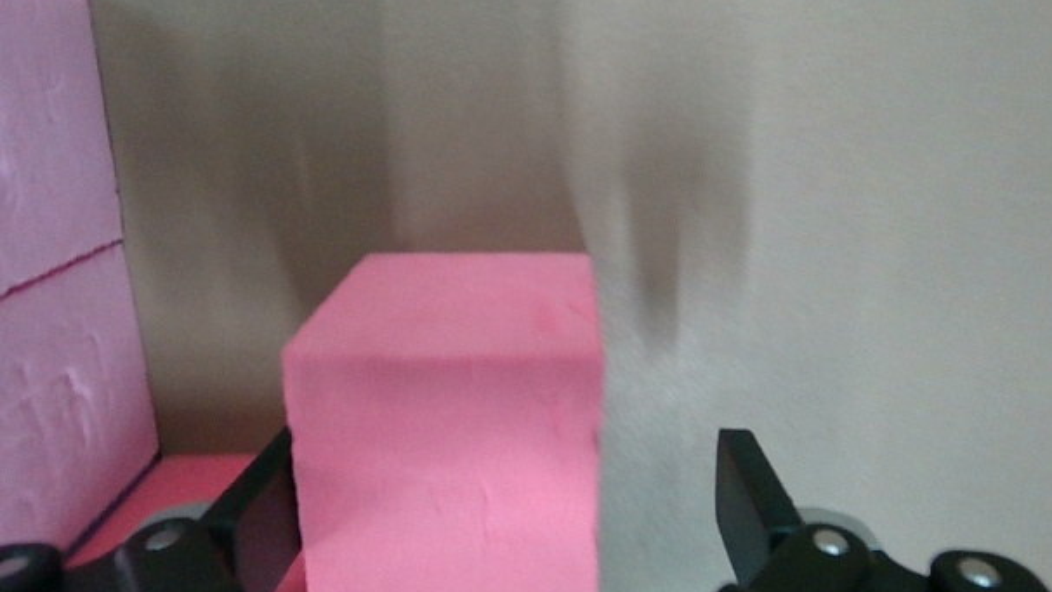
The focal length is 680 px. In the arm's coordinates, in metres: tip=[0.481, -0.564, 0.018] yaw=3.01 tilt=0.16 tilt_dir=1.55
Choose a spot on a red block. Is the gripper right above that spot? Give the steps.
Red block: at (448, 459)
Spot straight below the gripper: (518, 466)
Offset right in the image ≈ -0.011 m
Offset up in the image ≈ 0.027 m
Image right, in the arm's axes = (cos(yaw), sin(yaw)) = (cos(3.01), sin(3.01)) = (-0.991, 0.131)
Image up, in the arm's axes = (-sin(yaw), cos(yaw)) = (-0.131, -0.991)
Move = offset right × image right + offset up × image up = -0.011 × (-0.991, 0.131) + 0.027 × (-0.131, -0.991) = (0.007, -0.028) m
Goal = tip + move = (0.481, -0.564) + (0.007, -0.028) = (0.488, -0.592) m
Length of the move = √(0.007² + (-0.028)²) = 0.029 m
Lined up (within 0.02 m)? 0.029 ≥ 0.02, so no
